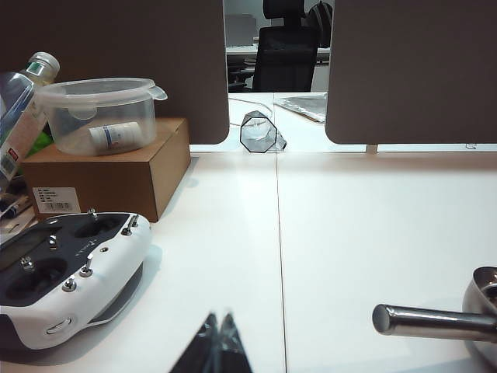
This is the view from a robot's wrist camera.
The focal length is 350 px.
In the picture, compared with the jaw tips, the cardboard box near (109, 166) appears higher.
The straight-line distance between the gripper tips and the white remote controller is 27.9 cm.
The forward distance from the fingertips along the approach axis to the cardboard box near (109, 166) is 35.6 cm.
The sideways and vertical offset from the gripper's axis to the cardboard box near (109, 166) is 18.6 cm to the left and 12.3 cm down.
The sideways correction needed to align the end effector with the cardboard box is 18.6 cm to the left.
